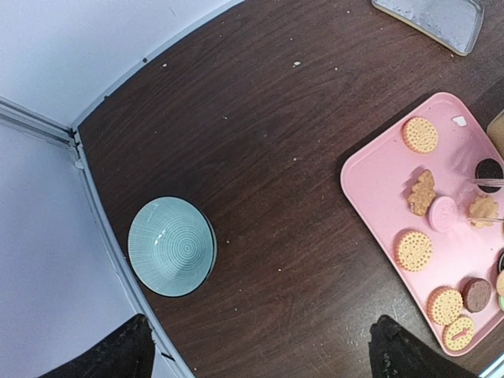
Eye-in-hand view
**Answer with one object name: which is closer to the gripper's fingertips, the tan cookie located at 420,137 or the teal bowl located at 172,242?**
teal bowl

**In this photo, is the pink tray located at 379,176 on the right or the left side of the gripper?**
right

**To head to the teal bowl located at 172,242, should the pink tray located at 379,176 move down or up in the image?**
down

